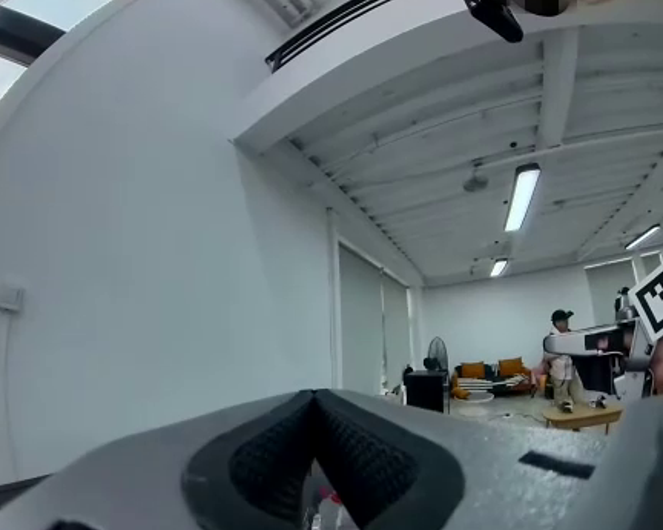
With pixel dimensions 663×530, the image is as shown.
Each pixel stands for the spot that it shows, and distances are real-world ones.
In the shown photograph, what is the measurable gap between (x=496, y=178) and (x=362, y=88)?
72.74 inches

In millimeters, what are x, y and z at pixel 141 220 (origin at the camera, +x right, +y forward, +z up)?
(-809, 810, 202)

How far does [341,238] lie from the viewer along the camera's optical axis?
2731mm

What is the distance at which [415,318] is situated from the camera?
5.237 metres

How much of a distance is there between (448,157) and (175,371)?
96.38 inches

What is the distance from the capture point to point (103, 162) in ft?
2.208

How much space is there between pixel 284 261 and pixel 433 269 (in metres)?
4.383

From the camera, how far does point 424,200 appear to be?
8.404 ft

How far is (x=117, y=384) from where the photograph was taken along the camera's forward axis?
0.597m

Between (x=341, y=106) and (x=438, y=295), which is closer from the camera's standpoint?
(x=341, y=106)

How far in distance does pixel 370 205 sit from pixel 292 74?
1704 millimetres

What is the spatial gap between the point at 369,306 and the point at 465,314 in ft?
11.076

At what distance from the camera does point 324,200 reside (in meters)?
2.219

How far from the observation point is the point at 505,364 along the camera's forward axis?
443.1 centimetres

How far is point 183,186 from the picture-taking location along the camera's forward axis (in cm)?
101.0

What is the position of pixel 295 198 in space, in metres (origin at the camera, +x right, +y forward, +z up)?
(-0.290, 1.860, 0.545)

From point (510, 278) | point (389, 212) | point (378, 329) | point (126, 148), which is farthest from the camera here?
point (510, 278)

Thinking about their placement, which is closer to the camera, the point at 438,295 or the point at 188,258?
the point at 188,258

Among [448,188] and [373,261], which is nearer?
[448,188]

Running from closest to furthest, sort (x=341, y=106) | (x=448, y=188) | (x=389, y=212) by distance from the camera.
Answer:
(x=341, y=106)
(x=448, y=188)
(x=389, y=212)

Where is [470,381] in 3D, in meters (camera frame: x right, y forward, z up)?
(3.110, 4.447, -2.525)

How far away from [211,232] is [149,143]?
1.808ft

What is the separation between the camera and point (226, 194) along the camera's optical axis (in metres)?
1.242
